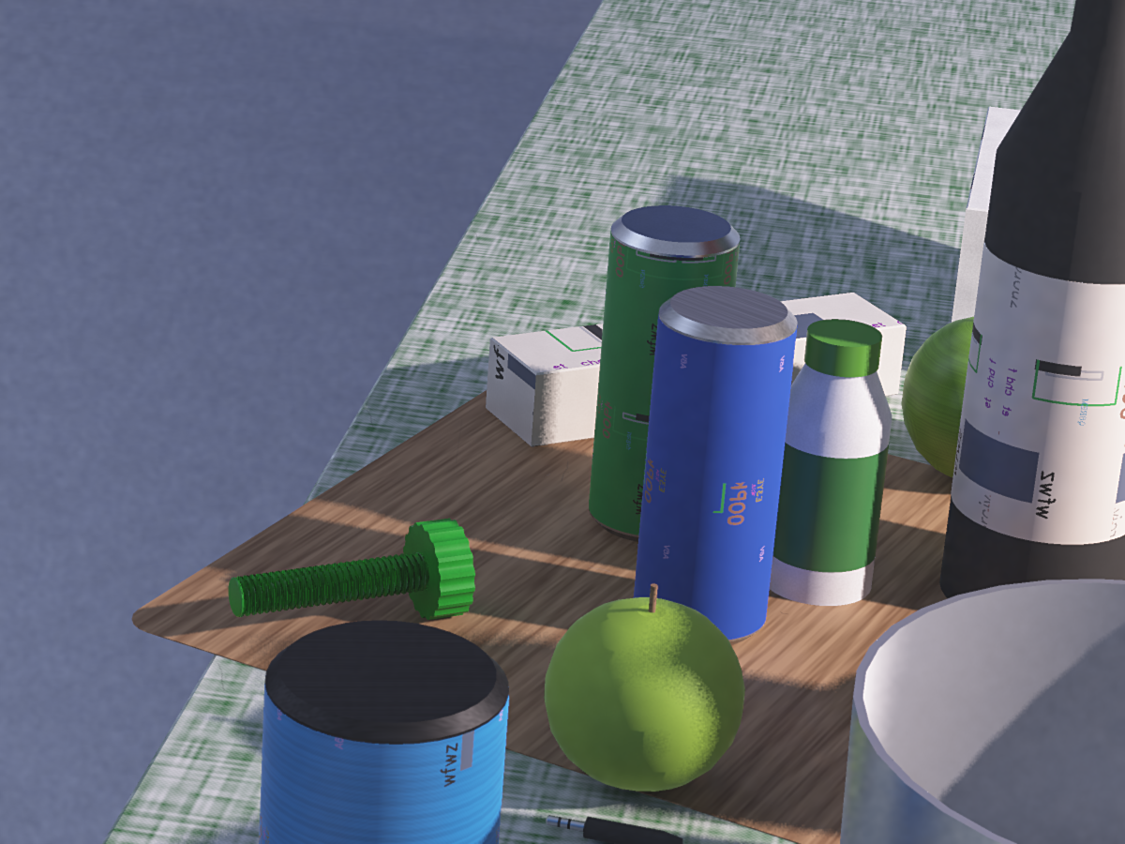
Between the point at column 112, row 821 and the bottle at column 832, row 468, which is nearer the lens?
The bottle at column 832, row 468

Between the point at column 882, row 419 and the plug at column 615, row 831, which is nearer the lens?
The plug at column 615, row 831

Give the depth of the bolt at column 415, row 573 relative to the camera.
Approximately 118.3 centimetres

